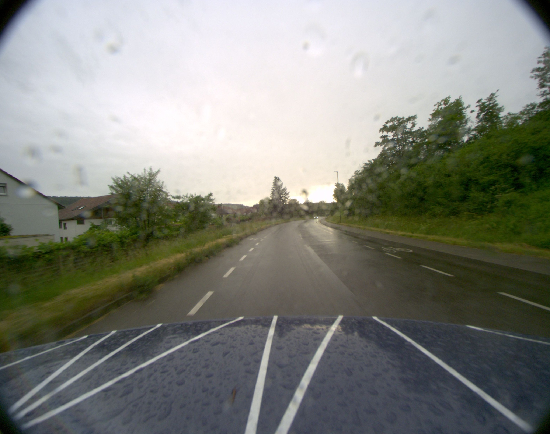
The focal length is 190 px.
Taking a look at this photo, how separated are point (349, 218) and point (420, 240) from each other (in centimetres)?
1691

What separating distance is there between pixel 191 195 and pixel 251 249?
9.12 metres

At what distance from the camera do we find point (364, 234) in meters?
13.6

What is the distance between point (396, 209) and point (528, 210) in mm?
9505

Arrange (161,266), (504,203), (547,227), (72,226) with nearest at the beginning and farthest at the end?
1. (161,266)
2. (547,227)
3. (504,203)
4. (72,226)

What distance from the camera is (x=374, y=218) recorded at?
67.8 ft

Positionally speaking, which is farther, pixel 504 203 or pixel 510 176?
pixel 510 176

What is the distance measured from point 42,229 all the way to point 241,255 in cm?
2383

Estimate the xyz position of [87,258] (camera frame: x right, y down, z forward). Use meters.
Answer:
(-9.51, 1.99, 9.73)

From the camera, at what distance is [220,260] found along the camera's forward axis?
26.0 ft

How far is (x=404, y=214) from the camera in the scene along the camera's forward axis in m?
16.1

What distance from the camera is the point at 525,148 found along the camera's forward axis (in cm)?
946

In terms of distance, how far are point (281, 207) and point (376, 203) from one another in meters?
49.3

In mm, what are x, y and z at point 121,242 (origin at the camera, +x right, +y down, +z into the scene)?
(-9529, 1450, 11899)

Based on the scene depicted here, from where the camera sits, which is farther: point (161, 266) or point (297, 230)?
point (297, 230)

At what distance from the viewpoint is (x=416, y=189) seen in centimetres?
1375

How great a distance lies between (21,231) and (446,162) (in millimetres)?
37110

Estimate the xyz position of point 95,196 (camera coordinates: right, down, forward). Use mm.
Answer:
(-41319, -5157, 44225)

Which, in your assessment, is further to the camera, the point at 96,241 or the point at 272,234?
the point at 272,234

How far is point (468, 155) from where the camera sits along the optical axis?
11.8 metres

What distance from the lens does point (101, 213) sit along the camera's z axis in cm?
3992

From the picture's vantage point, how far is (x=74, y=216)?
3610 cm

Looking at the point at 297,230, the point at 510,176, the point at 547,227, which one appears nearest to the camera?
the point at 547,227
